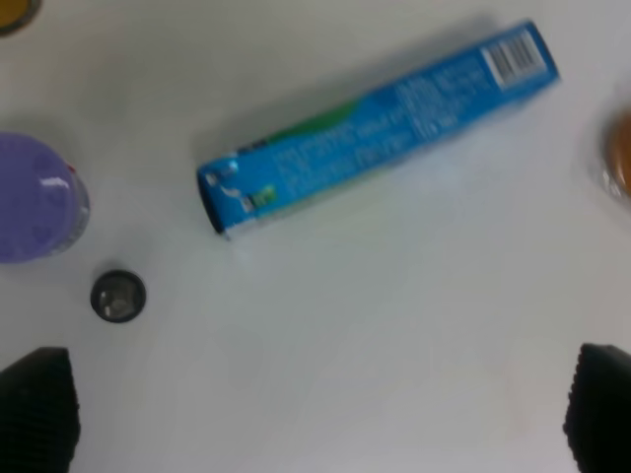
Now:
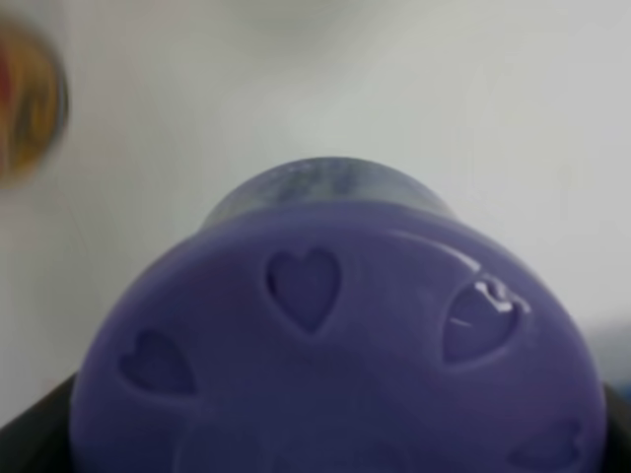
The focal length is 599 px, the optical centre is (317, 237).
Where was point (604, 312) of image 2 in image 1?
[409, 44]
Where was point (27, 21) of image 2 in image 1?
out of view
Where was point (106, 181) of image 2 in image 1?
[83, 27]
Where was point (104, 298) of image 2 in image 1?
[93, 98]
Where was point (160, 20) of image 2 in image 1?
out of view
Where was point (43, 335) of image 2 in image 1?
[59, 130]
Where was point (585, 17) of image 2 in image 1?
out of view
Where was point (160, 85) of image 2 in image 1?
out of view
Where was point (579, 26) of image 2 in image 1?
out of view
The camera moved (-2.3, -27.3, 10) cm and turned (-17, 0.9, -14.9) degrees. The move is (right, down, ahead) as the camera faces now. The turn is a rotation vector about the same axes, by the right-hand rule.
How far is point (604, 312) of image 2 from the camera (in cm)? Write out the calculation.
Same point in image 1: (409, 44)
Lens distortion: small
Without the rotation = (409, 44) rotated by (17, -0.9, 14.9) degrees = (491, -141)
Parallax in y = -141 - 312 = -453 px
Pixels from centre = -141 - 237 = -378 px
Depth = (focal length × move down - pixels from centre × move ahead) / parallax = (599 × (-27.3) - (-378) × 10) / (-453) = (-16352.7 - (-3780)) / (-453) = -12572.7 / (-453) = 27.8 cm
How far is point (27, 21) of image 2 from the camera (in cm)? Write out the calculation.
Same point in image 1: out of view, so can't triangulate
Depth by eye ≈ 23.5 cm
